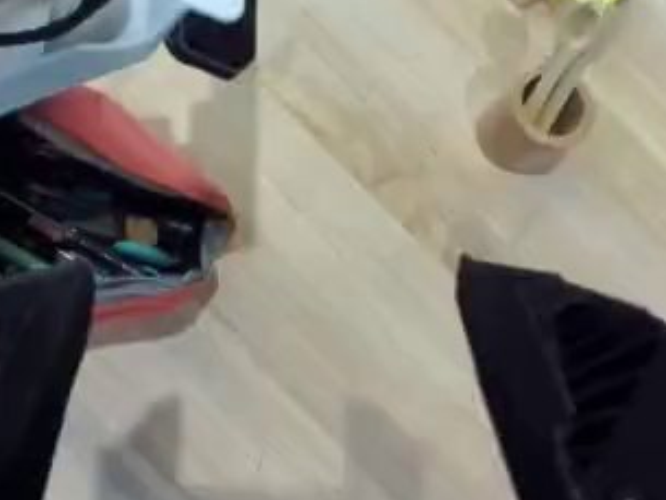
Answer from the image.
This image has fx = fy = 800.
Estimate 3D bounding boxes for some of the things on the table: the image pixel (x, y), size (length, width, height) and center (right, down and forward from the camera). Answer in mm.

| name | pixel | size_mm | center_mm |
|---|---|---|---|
| wooden cup | [509, 136] | [60, 45, 57] | [133, -81, 557] |

